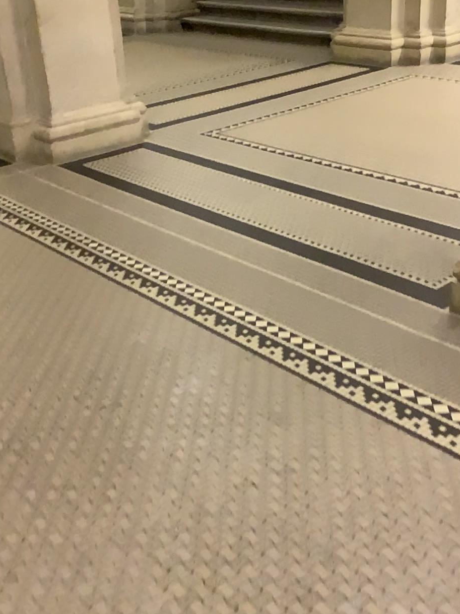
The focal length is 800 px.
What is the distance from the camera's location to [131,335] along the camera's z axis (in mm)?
3019

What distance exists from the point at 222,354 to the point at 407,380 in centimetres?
65

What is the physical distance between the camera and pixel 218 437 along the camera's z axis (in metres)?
2.44

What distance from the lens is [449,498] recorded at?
212cm

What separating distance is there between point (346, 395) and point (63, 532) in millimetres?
975

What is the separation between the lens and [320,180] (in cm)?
447

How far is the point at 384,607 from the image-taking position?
71.6 inches

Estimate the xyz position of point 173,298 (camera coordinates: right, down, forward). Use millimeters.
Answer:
(-230, -38, 3266)

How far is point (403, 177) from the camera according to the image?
4.40m

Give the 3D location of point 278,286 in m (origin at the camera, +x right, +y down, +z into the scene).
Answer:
(0.20, -0.08, 3.30)

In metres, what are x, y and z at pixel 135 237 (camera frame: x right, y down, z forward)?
(-0.46, -0.34, 3.90)

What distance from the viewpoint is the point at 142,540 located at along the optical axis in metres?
2.07

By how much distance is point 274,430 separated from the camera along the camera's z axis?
2450 millimetres

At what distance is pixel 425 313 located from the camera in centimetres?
300
